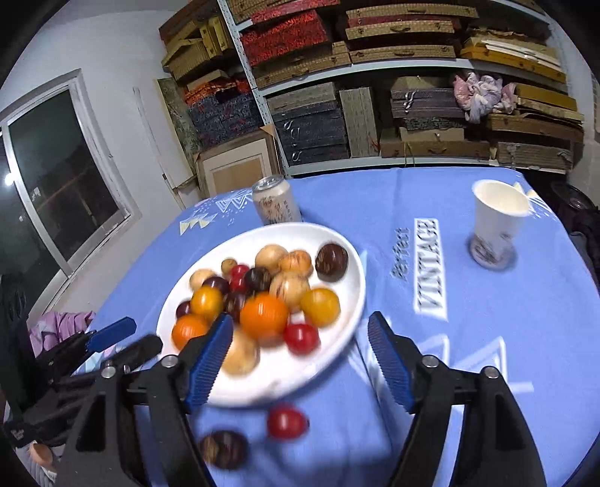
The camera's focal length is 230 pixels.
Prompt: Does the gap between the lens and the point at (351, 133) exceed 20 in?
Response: Yes

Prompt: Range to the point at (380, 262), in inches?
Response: 10

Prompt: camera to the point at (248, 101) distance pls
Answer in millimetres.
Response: 1154

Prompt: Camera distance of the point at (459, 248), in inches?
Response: 9

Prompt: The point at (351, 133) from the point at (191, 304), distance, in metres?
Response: 1.19

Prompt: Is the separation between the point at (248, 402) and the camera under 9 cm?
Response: No

